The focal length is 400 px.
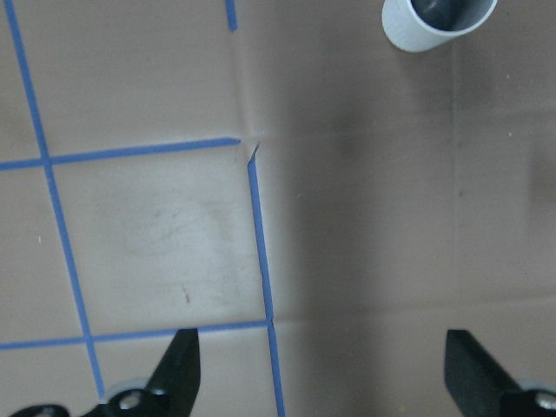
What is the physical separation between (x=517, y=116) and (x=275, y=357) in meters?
0.42

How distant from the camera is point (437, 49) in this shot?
0.45m

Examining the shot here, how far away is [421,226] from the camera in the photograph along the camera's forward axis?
1.611ft

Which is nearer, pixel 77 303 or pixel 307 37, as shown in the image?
pixel 307 37

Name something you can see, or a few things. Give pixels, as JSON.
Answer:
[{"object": "cup", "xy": [434, 22]}]

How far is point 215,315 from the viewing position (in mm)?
519

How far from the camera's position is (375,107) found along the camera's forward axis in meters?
0.46

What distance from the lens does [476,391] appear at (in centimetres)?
12.2

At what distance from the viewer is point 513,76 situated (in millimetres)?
453

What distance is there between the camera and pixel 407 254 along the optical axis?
499 millimetres

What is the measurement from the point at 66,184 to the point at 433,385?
21.12 inches

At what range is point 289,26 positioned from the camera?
444mm

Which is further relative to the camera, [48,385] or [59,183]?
[48,385]

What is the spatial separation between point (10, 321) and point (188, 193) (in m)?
0.29

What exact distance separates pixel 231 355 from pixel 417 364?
0.808 ft

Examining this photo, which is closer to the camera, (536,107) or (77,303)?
(536,107)

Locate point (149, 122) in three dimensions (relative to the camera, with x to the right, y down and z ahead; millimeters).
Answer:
(-154, -100, 468)

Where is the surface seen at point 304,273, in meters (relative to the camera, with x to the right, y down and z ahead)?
(0.028, 0.083, 0.505)
